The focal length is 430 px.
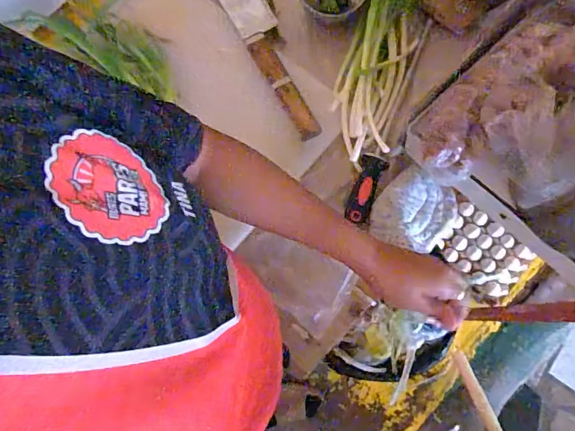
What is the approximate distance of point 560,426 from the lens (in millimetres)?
1447

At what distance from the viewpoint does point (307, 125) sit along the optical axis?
661 mm

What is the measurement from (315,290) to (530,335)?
108.2 centimetres

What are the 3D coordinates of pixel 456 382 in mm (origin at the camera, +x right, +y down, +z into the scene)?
(514, 510, 1325)

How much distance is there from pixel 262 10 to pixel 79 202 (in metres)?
0.62

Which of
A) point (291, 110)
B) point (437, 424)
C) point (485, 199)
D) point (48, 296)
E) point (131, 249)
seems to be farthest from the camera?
point (437, 424)

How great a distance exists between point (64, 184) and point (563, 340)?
1.54m

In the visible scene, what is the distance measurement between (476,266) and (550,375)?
45.84 inches

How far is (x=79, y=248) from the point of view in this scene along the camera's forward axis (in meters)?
0.24

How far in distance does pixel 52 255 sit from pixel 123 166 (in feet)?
0.24

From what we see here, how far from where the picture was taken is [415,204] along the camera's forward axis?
630 millimetres

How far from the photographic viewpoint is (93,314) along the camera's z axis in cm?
23.9

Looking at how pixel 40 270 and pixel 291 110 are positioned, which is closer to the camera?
pixel 40 270

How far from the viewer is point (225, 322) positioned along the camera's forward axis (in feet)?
1.09

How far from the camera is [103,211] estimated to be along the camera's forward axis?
0.25 metres

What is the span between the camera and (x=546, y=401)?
4.430 ft

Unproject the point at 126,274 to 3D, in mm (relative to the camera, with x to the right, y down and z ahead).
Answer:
(-96, 35, 258)

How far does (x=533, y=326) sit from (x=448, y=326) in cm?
111.8

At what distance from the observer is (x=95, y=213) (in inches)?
9.80

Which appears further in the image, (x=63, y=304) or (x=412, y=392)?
(x=412, y=392)

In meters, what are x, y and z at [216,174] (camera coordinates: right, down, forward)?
(-0.074, -0.043, 0.457)

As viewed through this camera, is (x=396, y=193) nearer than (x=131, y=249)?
No

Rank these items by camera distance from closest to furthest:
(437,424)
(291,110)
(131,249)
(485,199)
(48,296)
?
1. (48,296)
2. (131,249)
3. (485,199)
4. (291,110)
5. (437,424)
